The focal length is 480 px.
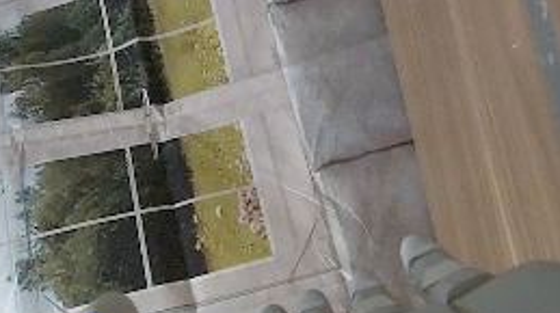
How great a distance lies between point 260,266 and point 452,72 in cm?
23.4

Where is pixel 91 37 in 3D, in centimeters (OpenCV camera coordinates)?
(-22.2, -12.5, 56.6)

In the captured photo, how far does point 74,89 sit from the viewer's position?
535 millimetres

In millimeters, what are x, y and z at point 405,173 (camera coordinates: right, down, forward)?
(127, 19, 513)

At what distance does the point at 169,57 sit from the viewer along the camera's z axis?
1.835ft

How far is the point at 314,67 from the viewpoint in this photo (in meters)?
0.55

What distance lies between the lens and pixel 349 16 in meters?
0.56

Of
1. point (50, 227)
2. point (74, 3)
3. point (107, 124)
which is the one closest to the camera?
point (50, 227)

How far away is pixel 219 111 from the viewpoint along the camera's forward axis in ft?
1.77

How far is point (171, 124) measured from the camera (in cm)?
53.2

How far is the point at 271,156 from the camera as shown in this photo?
0.52 metres

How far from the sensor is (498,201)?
1.121 feet

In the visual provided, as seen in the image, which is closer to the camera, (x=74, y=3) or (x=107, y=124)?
(x=107, y=124)

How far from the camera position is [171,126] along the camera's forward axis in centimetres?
53.1

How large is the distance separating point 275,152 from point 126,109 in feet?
0.56

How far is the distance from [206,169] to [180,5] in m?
0.19

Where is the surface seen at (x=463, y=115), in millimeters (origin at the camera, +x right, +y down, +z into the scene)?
(134, -25, 375)

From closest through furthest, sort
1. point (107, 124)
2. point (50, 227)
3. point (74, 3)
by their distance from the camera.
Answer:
point (50, 227) < point (107, 124) < point (74, 3)

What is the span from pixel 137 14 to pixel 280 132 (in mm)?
216

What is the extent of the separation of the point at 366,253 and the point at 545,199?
0.739ft

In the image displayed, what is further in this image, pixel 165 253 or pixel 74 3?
pixel 74 3

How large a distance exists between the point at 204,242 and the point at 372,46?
26.9 cm

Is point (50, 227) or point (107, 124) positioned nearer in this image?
point (50, 227)
